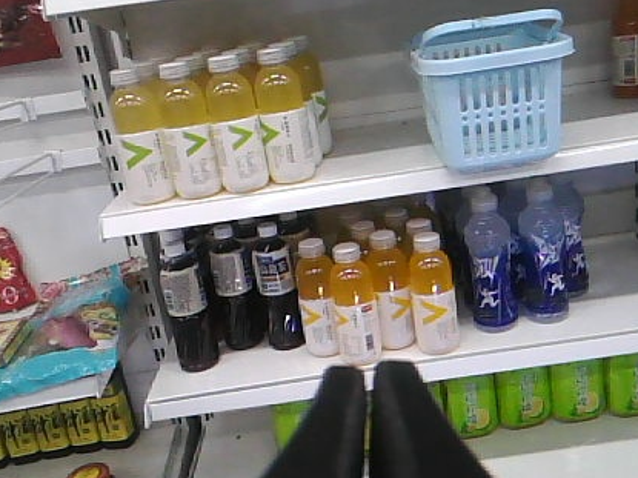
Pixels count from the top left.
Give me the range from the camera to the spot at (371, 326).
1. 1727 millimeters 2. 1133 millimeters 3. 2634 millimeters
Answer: 2. 1133 millimeters
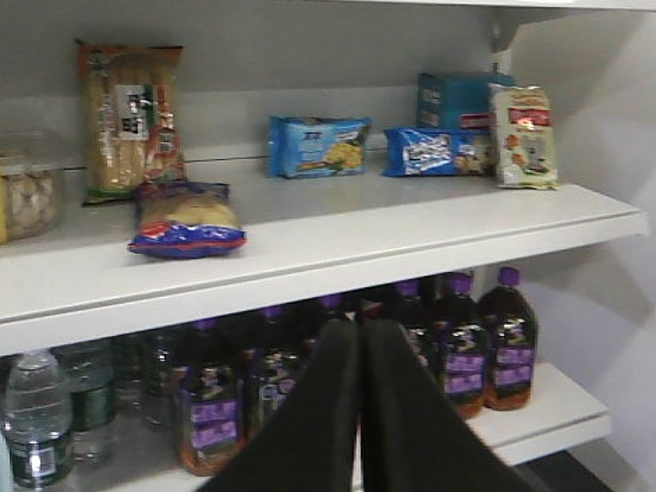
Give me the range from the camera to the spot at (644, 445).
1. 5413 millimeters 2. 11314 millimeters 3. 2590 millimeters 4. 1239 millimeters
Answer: 4. 1239 millimeters
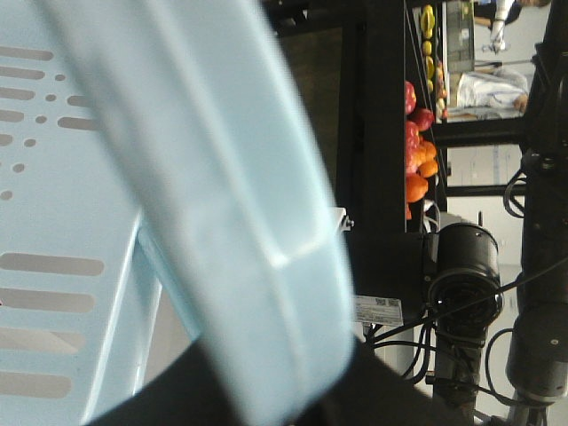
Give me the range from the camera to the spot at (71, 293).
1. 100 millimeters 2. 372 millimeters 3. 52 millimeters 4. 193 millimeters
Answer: 4. 193 millimeters
